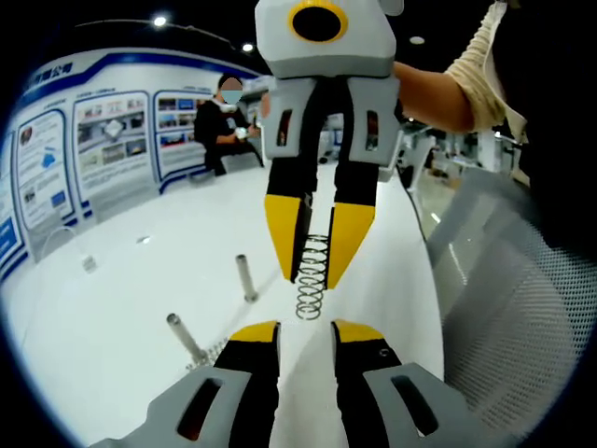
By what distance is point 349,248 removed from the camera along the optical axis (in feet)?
0.311

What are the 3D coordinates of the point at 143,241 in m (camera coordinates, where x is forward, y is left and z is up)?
(0.371, 0.390, -0.031)

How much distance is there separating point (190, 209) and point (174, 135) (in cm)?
198.9

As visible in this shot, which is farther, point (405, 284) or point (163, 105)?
point (163, 105)

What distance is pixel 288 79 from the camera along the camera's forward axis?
0.334 ft

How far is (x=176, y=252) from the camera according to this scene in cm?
32.3

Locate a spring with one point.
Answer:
(312, 271)

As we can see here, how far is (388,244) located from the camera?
1.051 feet

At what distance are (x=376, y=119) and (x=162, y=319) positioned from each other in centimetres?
28.0

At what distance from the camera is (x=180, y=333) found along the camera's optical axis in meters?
0.116

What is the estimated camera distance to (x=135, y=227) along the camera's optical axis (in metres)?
0.467

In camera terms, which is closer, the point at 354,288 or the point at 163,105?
the point at 354,288

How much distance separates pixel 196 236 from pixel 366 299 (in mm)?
353

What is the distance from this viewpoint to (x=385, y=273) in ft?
0.820

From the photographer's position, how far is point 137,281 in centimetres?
23.4

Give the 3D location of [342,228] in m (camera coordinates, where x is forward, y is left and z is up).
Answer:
(0.094, -0.020, 0.000)

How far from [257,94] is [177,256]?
2.930m

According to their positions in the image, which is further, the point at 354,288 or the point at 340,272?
the point at 354,288
